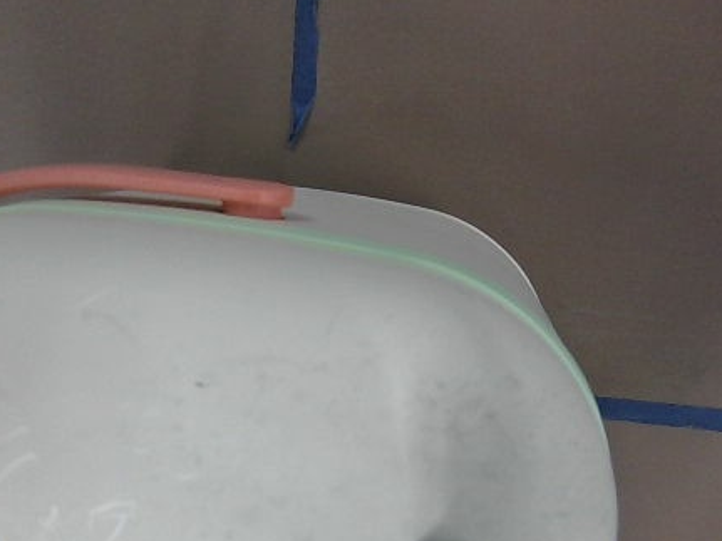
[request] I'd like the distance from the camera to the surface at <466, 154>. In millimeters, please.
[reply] It's 311 millimeters away.
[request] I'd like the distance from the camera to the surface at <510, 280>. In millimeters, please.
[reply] It's 261 millimeters away.
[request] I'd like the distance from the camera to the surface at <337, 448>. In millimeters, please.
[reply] It's 146 millimeters away.
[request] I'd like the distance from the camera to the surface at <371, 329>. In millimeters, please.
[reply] It's 144 millimeters away.
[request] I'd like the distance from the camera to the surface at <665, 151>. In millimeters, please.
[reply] It's 298 millimeters away.
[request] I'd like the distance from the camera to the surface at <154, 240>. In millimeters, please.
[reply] It's 155 millimeters away.
